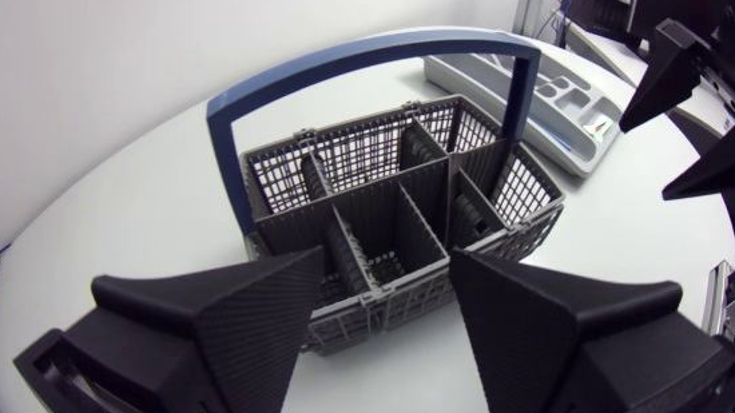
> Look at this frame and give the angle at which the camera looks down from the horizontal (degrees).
53 deg
